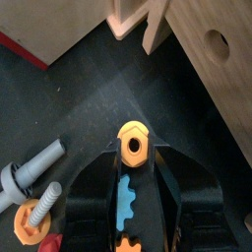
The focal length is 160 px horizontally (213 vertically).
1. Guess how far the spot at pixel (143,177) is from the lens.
about 14.1 cm
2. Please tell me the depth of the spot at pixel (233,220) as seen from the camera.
about 14.0 cm
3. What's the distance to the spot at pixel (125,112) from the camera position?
about 14.2 cm
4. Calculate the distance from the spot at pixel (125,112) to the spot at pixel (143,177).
about 4.7 cm
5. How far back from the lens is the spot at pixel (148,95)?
about 14.3 cm
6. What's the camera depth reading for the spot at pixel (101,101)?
about 14.2 cm
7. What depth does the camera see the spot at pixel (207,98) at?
about 14.4 cm
